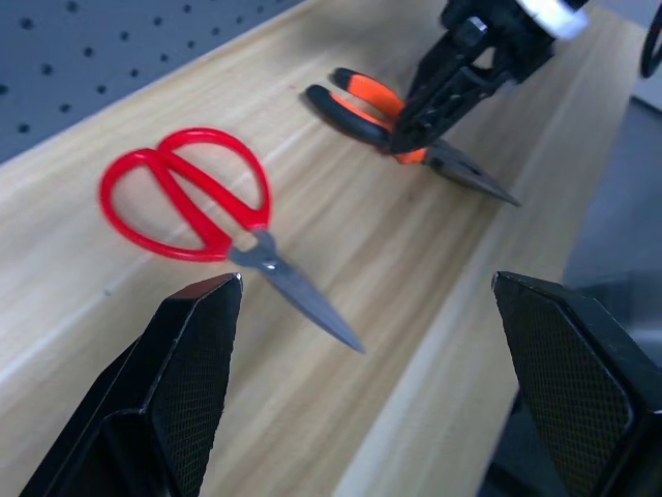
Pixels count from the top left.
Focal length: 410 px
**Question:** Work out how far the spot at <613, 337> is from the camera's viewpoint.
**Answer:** 6.8 cm

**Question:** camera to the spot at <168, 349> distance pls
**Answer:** 6.7 cm

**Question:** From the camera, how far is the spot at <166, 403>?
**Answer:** 6.3 cm

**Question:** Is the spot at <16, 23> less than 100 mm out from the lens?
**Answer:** no

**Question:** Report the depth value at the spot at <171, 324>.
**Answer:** 7.2 cm

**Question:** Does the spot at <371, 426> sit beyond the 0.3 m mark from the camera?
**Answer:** no

